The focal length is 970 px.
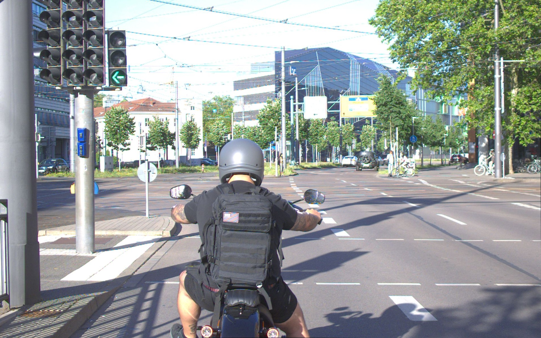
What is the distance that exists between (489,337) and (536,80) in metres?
59.7

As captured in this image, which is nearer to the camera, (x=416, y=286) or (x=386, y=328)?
(x=386, y=328)

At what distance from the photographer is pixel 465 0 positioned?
61160 millimetres

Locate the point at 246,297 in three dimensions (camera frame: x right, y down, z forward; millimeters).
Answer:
(-116, 693, 5116)

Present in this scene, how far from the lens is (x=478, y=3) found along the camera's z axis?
61.1 metres

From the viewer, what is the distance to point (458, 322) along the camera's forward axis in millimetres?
8820

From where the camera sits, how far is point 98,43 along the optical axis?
13.7m

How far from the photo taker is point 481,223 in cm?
2114

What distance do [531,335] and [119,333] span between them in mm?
3500

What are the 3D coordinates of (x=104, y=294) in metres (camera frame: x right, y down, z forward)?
(-1.69, 1.31, 9.93)

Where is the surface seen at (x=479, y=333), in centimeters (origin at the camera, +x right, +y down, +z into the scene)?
(180, 143, 826)

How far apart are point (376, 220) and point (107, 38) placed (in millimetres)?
9286

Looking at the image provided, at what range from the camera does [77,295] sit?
9.78 metres

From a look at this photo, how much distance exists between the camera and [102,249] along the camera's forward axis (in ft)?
46.2

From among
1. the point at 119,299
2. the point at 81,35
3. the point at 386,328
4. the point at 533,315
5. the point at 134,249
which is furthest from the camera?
the point at 134,249

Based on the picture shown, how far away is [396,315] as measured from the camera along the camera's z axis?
912cm

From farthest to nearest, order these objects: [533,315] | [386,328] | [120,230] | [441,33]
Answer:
[441,33] > [120,230] > [533,315] > [386,328]

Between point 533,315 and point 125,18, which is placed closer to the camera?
point 533,315

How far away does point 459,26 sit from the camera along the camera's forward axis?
204 ft

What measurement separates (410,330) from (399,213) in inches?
616

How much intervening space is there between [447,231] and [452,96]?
47.0 meters

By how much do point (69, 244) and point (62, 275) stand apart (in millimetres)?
3915

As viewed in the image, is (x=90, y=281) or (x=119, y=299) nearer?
(x=119, y=299)
